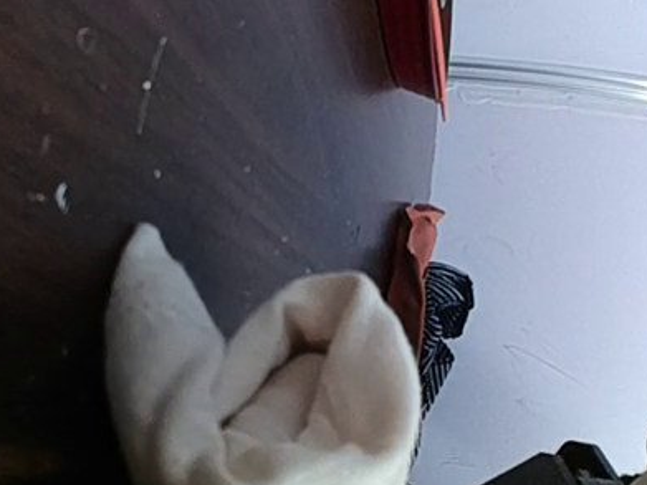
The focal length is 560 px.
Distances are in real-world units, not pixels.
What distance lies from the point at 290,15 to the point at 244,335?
9.6 cm

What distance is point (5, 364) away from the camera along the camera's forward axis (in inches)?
2.32

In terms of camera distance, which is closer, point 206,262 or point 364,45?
point 206,262

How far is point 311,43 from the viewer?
17.0 cm

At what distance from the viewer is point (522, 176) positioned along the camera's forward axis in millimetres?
782

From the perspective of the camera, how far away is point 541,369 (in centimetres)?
70.7

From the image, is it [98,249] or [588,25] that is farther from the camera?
[588,25]

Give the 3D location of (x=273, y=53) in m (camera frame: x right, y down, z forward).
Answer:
(-0.012, -0.049, 0.138)

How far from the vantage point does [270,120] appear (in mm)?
141

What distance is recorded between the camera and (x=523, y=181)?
0.779 metres

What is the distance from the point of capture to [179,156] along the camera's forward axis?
0.097 m

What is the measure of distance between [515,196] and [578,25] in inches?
11.45

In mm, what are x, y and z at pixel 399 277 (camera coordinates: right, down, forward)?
(54, 24, 389)

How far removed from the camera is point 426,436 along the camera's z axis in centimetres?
71.7

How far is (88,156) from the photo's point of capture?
0.072 meters

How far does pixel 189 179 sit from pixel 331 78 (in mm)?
108

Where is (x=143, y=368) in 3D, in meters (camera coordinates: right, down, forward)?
(-0.026, 0.018, 0.077)

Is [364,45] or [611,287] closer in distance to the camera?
[364,45]

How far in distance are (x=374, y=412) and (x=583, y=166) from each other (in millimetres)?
793

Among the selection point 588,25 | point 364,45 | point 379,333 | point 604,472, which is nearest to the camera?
point 379,333

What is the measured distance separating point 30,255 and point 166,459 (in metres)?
0.033

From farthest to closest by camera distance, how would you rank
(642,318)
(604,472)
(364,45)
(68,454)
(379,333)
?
(642,318), (364,45), (604,472), (379,333), (68,454)

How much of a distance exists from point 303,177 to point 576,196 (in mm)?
695
